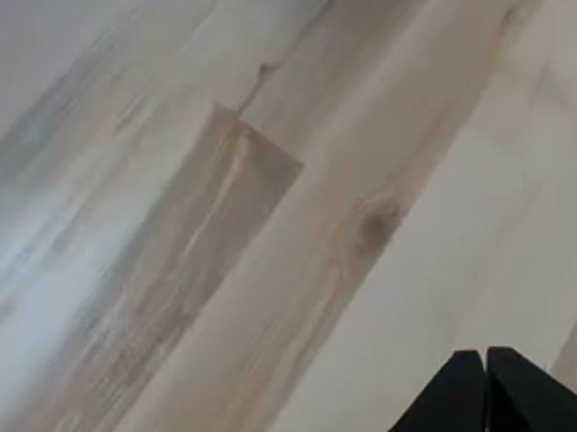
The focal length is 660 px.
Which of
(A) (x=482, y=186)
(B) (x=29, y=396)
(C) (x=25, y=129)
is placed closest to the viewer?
(B) (x=29, y=396)

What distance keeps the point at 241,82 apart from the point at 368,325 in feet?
0.346

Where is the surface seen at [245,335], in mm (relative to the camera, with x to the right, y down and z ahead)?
(-14, 43, 243)

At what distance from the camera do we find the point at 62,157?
0.819 feet

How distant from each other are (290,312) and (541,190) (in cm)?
12.3

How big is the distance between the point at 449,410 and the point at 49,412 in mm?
183

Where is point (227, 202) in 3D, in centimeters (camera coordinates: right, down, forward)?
(-2.1, -0.4, 25.4)

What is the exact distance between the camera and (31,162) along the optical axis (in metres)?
0.248

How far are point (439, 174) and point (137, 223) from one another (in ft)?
0.389

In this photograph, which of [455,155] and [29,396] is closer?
[29,396]

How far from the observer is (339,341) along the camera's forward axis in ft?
0.811

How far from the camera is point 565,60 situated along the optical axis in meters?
0.298

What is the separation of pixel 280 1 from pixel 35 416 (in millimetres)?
178

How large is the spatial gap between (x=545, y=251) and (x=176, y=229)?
0.151 m

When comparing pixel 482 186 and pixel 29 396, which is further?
pixel 482 186

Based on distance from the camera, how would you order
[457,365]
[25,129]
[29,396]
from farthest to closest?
[25,129] > [29,396] > [457,365]

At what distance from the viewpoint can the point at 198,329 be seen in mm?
241

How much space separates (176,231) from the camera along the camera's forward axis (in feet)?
0.817

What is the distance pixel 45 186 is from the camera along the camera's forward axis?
0.246m

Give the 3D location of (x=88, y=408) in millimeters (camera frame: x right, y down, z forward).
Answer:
(-64, 64, 229)

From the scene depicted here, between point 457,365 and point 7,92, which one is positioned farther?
point 7,92

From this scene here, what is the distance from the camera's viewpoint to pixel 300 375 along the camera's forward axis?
9.53 inches

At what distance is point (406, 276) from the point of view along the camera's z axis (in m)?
0.258
